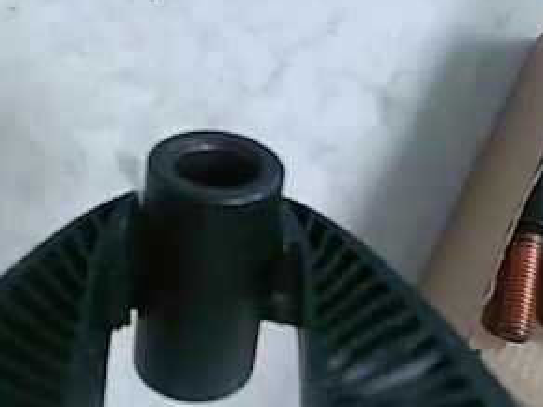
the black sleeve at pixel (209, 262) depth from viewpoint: 12.1 centimetres
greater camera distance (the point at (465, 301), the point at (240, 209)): the point at (465, 301)
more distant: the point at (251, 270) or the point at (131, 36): the point at (131, 36)
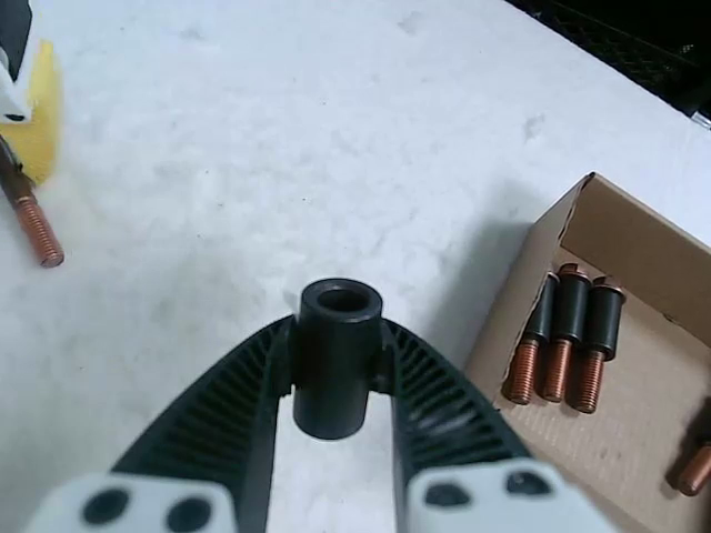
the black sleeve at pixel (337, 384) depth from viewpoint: 12.6 centimetres
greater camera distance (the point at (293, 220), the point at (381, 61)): the point at (381, 61)
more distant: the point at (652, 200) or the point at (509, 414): the point at (652, 200)
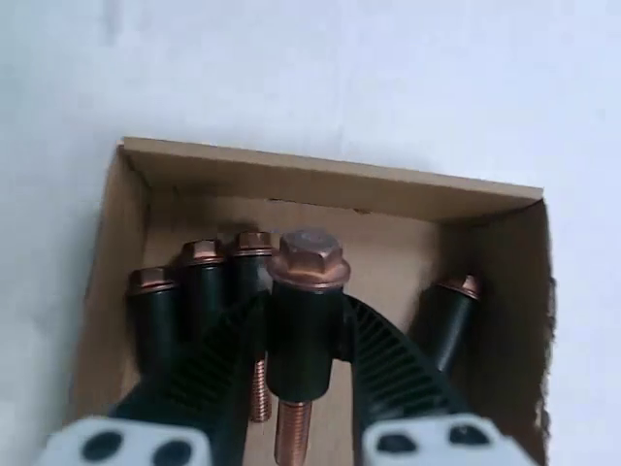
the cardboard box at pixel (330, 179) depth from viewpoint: 14.8 centimetres
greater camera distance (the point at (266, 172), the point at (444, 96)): the point at (444, 96)
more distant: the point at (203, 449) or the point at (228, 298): the point at (228, 298)
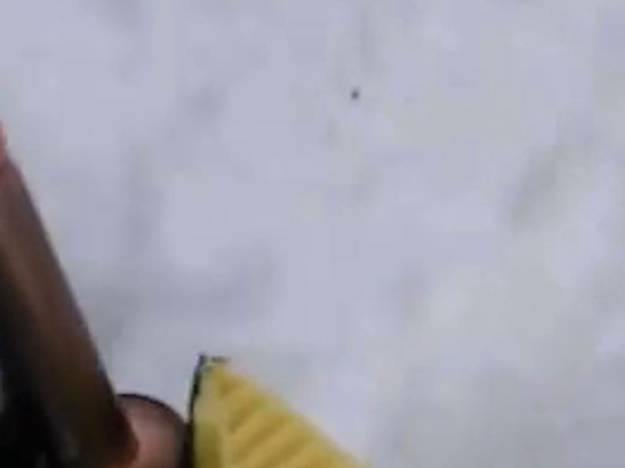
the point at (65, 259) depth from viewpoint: 14.0 centimetres
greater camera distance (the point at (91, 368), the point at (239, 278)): the point at (239, 278)
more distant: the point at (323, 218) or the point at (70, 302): the point at (323, 218)
